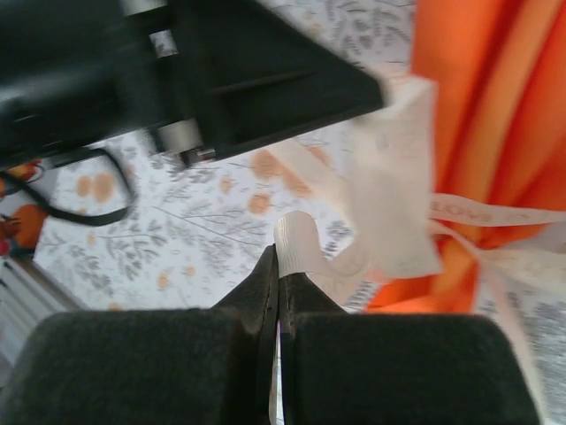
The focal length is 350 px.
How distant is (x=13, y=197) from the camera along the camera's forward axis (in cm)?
52.1

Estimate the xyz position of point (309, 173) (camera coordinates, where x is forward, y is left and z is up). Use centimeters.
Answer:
(31.2, -2.3, 3.3)

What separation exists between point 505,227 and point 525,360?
0.09m

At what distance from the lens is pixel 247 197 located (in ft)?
1.12

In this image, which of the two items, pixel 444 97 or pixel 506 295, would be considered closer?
pixel 444 97

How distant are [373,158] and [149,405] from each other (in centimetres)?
15.6

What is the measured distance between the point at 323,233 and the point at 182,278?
6.57 inches

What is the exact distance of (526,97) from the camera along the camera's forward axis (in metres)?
0.19

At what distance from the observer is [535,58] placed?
188 millimetres

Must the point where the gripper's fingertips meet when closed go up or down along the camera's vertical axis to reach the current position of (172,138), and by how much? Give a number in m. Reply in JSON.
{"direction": "up", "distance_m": 0.043}

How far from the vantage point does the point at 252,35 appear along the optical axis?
5.35 inches

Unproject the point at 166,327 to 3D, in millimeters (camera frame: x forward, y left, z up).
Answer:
(34, 12, -11)

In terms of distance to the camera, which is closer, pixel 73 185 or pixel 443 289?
pixel 443 289

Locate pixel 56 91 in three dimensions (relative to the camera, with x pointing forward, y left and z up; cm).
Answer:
(11.6, 7.7, 4.0)

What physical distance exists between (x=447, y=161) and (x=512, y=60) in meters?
0.06

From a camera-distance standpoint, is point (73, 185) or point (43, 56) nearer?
point (43, 56)

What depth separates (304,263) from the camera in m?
0.12

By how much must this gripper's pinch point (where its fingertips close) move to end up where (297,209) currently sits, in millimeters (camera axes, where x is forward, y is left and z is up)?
(165, -13, 21)

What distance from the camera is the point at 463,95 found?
0.20m

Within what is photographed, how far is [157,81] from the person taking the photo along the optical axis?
11.1 cm

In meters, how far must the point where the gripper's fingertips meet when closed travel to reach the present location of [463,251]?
0.14

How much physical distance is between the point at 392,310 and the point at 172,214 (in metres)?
0.26

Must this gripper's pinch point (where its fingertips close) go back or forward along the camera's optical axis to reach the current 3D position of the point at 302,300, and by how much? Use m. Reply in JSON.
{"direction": "back", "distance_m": 0.061}

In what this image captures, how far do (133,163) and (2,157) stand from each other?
0.31 meters

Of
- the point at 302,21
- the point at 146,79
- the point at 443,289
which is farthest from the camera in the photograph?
the point at 302,21

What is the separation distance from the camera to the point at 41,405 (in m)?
0.03

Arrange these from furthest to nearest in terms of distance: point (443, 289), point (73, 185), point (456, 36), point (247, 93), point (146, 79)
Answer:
1. point (73, 185)
2. point (443, 289)
3. point (456, 36)
4. point (247, 93)
5. point (146, 79)
